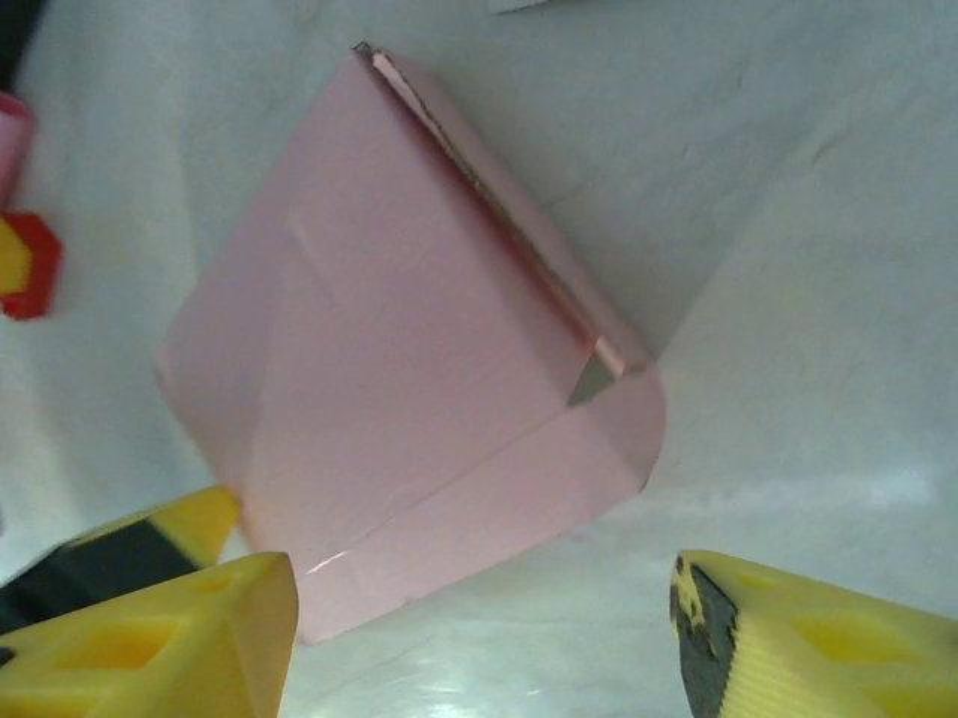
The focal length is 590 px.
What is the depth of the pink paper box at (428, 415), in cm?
20.1
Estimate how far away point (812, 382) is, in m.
0.178
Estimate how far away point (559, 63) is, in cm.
18.6
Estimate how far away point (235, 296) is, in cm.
24.0
